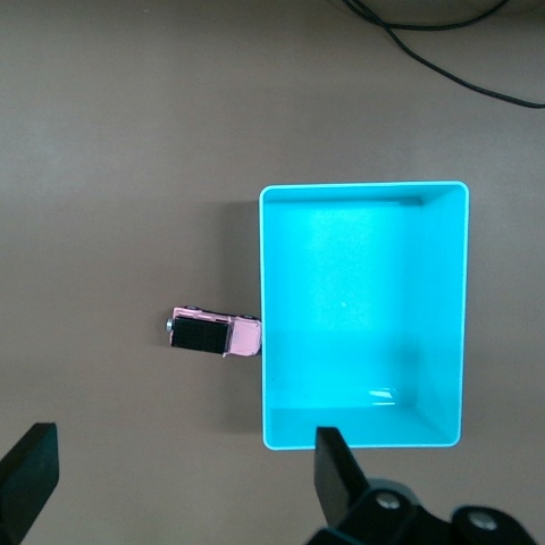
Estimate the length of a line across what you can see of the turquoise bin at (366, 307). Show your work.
Actual size ≈ 25.5 cm
Edge pixels: (262, 317), (465, 314)
Apparent size = √((465 - 262)² + (317 - 314)²) = 203 px
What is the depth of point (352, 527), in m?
0.10
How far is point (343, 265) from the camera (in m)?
0.61
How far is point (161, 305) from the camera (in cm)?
62.8
